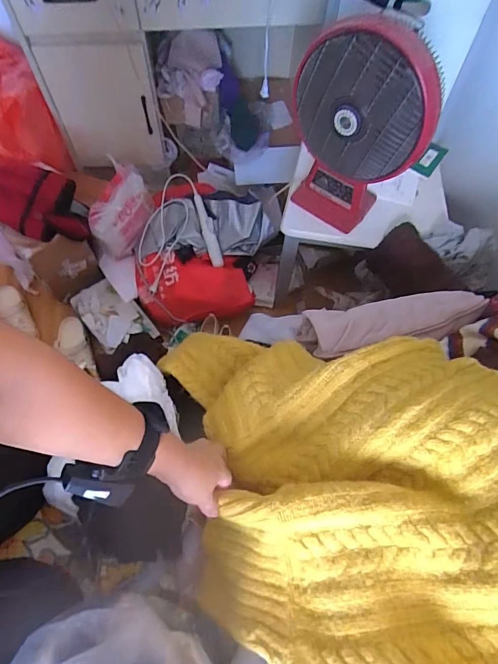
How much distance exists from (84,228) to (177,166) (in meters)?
0.408

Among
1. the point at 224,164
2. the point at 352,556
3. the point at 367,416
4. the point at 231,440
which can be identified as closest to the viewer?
the point at 352,556

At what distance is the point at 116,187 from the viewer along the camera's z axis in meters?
1.253

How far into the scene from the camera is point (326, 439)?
21.12 inches

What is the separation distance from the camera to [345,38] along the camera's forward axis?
2.254 feet

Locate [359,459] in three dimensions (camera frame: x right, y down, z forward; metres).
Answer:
(0.140, 0.162, 0.509)

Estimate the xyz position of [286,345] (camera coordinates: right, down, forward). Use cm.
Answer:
(6.1, 2.3, 65.6)

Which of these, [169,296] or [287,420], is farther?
[169,296]

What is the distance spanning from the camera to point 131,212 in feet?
4.157

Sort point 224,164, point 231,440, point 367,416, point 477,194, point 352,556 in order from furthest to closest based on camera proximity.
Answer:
1. point 224,164
2. point 477,194
3. point 231,440
4. point 367,416
5. point 352,556

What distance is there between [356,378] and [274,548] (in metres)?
0.246

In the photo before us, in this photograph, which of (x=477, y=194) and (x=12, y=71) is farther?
(x=12, y=71)

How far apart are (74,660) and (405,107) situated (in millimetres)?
890

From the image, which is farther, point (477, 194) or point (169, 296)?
point (169, 296)

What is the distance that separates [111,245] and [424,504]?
43.30 inches

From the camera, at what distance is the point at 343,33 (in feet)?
2.233

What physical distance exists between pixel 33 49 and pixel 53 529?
118.7 centimetres

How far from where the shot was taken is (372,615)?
1.409 feet

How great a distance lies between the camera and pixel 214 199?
1.252m

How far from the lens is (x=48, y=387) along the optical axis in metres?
0.303

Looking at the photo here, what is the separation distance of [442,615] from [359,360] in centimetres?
30.7

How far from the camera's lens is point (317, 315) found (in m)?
0.742

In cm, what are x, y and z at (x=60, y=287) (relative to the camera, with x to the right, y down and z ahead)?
(-57.6, -13.7, 122.8)
